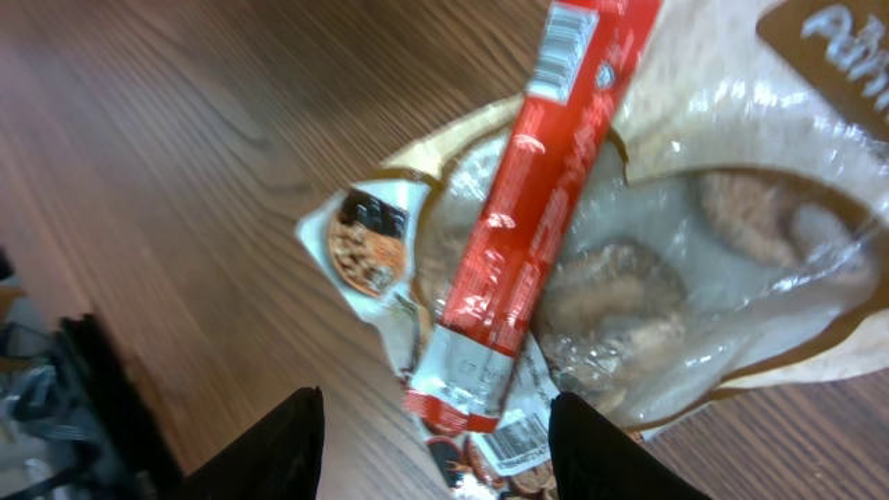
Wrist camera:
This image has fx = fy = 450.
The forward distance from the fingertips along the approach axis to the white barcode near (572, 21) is 3.7 in.
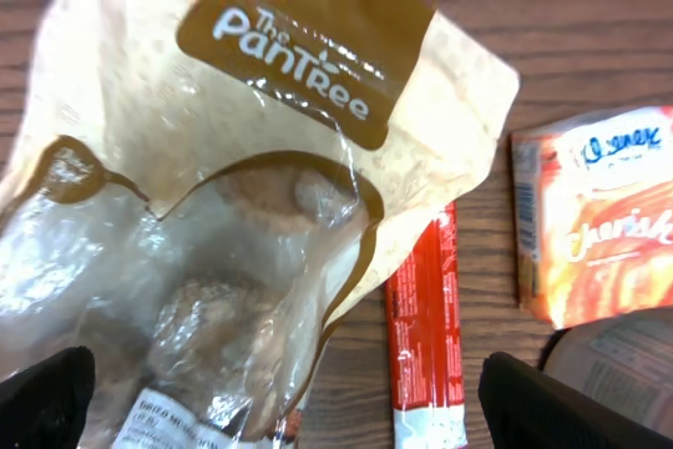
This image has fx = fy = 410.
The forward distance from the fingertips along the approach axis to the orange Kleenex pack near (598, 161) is 2.6 in.
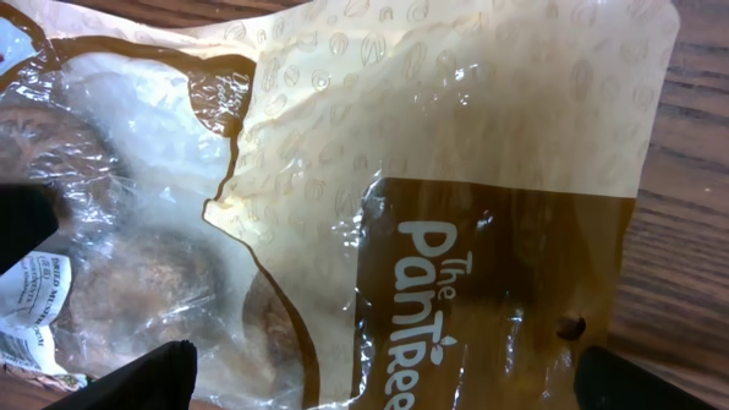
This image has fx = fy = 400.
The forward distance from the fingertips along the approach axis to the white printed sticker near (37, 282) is 1.3 in.
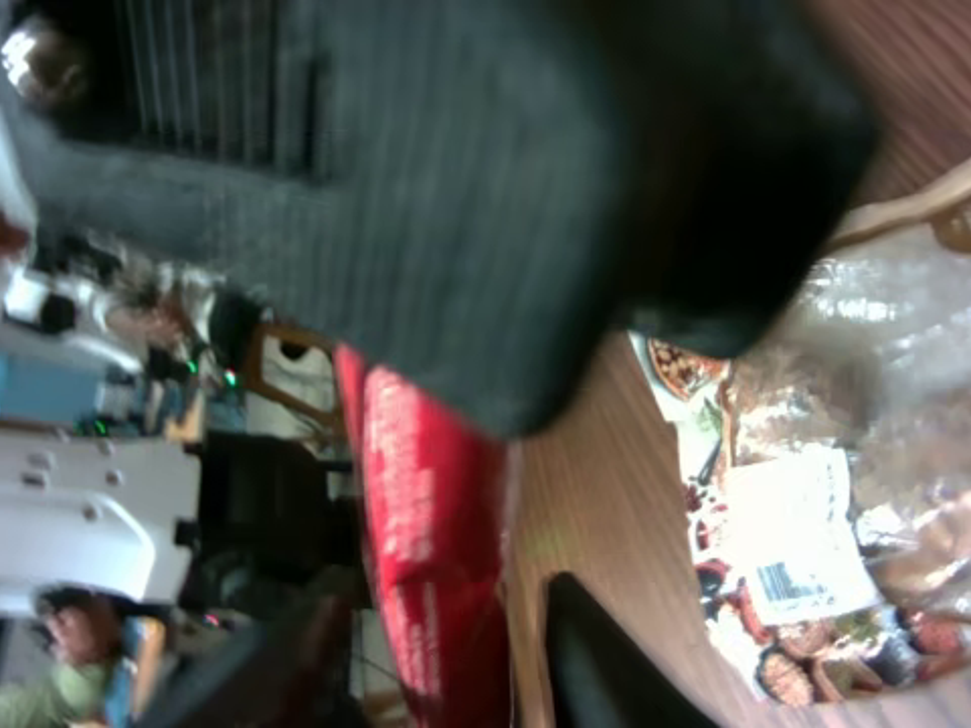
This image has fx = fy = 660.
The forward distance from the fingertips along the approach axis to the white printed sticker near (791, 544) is 3.3 in.
